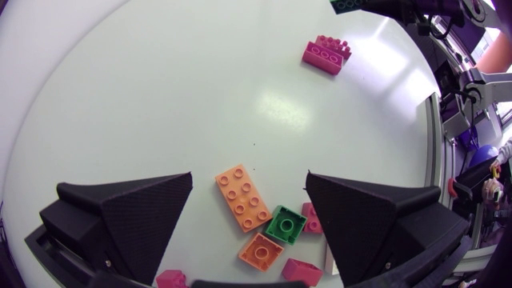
Could a parallel gripper set to 5 cm close around the long orange brick at 242,197? Return a boolean. True
Can you tell how far the long orange brick at 242,197 is from the camera? Roughly is fine. Maybe 17 cm.
